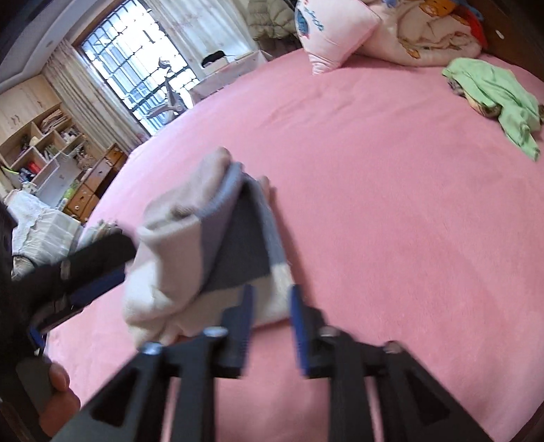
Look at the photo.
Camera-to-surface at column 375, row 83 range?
41.8 centimetres.

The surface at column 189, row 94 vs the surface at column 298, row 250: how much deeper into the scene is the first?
119.4 centimetres.

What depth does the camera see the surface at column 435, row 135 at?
23.7 centimetres.

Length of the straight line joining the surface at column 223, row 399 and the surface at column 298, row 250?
17.5 centimetres.

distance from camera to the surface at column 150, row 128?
218.4 centimetres.

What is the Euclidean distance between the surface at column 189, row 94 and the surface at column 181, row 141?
105.0 centimetres.

